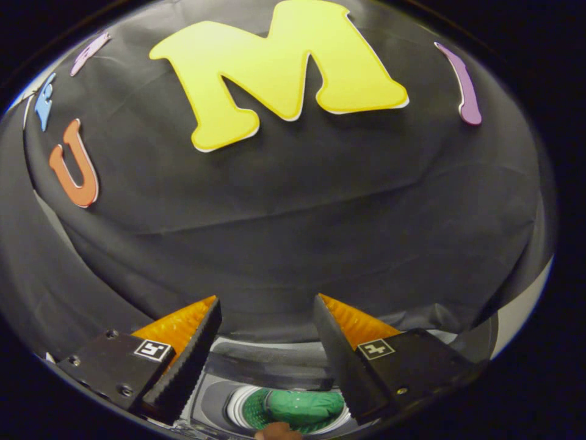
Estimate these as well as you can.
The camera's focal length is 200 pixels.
**Question:** Is the camera closer to the spot at (406, 338) than to the spot at (330, 342)?
**Answer:** Yes

**Question:** am i right that the spot at (359, 220) is further from camera than the spot at (274, 321)
**Answer:** No

**Question:** Check which of the spot at (325, 124) and the spot at (195, 328) is farther from the camera.
**Answer:** The spot at (325, 124), by depth.

**Question:** distance from camera to the spot at (303, 178) (inches)?
**Answer:** Looks like 13 in.

**Question:** Work out how far the spot at (330, 342) is from the spot at (406, 338). (in inches)
**Answer:** It's about 2 in.

